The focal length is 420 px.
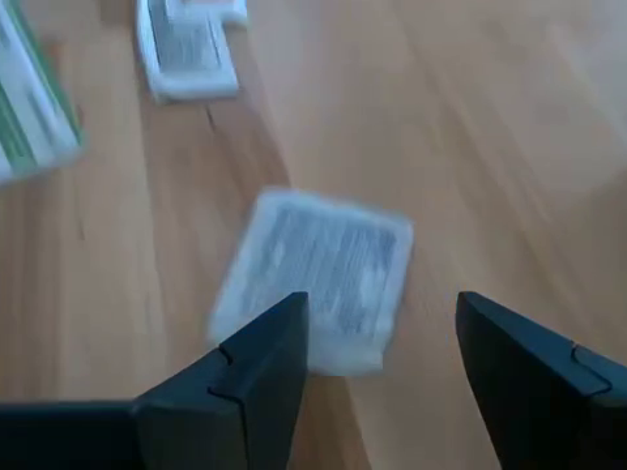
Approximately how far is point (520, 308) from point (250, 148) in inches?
4.09

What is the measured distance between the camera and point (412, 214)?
140mm

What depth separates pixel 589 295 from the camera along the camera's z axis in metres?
0.130

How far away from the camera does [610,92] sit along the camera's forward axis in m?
0.173

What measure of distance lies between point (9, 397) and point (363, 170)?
0.386 feet

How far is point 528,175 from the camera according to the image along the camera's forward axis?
0.491 ft

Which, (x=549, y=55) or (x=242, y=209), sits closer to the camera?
(x=242, y=209)

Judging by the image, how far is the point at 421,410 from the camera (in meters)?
0.112

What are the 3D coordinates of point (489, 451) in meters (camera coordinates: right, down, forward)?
(0.047, 0.058, 0.108)

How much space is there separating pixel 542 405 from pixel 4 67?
0.632 ft

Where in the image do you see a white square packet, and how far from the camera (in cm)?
[316, 277], 12.8 cm

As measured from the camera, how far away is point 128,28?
171 millimetres

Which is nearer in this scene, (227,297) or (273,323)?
(273,323)

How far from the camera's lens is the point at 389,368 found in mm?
117

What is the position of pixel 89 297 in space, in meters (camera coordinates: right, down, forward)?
(-0.062, 0.017, 0.122)

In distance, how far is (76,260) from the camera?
0.416 ft

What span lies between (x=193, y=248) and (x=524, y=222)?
11.0cm

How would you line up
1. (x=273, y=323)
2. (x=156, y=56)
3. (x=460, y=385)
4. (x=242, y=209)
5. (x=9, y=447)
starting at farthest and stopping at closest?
(x=156, y=56) → (x=242, y=209) → (x=460, y=385) → (x=273, y=323) → (x=9, y=447)
